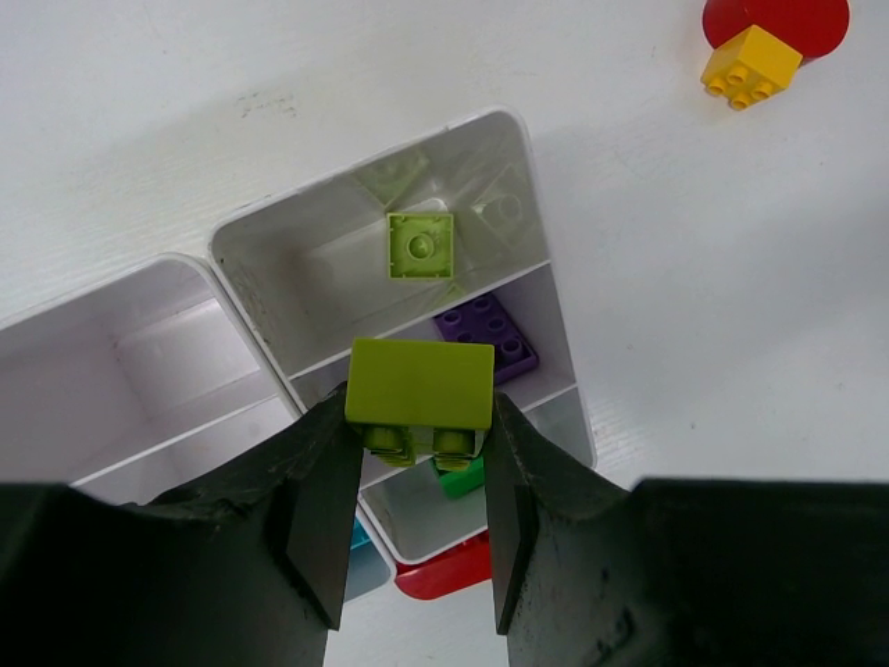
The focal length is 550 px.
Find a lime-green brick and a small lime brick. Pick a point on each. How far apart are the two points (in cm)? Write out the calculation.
Lime-green brick: at (420, 378), depth ≈ 11.9 cm
Small lime brick: at (418, 246), depth ≈ 26.8 cm
Difference across the image ≈ 5.4 cm
Depth difference = 26.8 − 11.9 = 14.9 cm
Total distance = √(difference across the image² + depth difference²) = √(5.4² + 14.9²) = 15.8 cm
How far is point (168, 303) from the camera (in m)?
0.257
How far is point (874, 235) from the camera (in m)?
0.323
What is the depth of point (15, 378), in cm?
19.0
